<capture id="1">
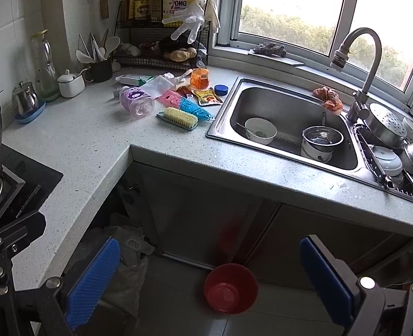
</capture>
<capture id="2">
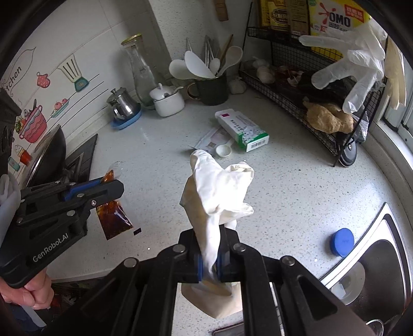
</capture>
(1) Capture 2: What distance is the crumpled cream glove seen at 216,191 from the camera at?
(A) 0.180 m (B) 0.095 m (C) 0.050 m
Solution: (B) 0.095 m
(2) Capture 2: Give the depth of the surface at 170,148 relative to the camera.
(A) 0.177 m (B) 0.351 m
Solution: (B) 0.351 m
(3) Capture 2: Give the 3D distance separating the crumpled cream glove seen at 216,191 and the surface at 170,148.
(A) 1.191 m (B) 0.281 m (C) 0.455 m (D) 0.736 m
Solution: (B) 0.281 m
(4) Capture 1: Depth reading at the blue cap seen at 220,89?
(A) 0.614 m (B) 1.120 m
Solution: (A) 0.614 m
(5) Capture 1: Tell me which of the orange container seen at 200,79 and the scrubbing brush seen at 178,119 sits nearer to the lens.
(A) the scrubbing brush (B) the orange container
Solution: (A) the scrubbing brush
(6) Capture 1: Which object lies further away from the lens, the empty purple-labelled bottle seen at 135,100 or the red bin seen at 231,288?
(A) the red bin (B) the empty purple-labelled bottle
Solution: (A) the red bin
